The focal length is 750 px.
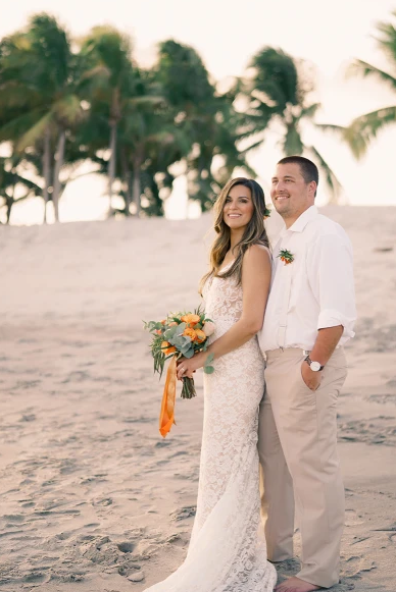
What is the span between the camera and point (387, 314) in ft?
38.4

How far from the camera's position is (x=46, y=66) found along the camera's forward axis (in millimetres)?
27916

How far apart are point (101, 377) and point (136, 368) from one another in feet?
2.02

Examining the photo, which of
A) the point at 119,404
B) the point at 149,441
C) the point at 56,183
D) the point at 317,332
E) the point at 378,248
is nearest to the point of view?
the point at 317,332

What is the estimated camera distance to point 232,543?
351 cm

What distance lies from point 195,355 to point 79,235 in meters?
18.9

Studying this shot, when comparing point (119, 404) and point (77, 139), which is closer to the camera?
point (119, 404)

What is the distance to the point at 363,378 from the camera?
27.6 ft

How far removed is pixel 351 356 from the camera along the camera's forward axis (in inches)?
382

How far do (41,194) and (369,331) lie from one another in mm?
31706

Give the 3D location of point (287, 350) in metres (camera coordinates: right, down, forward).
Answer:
(0.41, 0.25, 3.46)

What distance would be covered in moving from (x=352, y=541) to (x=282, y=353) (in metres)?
1.26

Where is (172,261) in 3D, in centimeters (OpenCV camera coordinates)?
(-60, -84, 1810)

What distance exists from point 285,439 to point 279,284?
0.72m

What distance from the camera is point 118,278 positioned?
16963 millimetres

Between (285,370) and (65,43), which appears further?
(65,43)

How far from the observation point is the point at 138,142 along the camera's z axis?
3360 centimetres

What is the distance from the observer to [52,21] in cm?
2850

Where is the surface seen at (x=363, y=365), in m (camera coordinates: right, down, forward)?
(2.02, 0.84, 9.09)

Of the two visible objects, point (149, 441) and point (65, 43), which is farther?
point (65, 43)

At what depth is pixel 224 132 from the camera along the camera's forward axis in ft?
117

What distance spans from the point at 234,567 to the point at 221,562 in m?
0.07

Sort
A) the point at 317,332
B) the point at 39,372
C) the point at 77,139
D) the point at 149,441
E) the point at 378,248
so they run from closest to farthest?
the point at 317,332 → the point at 149,441 → the point at 39,372 → the point at 378,248 → the point at 77,139
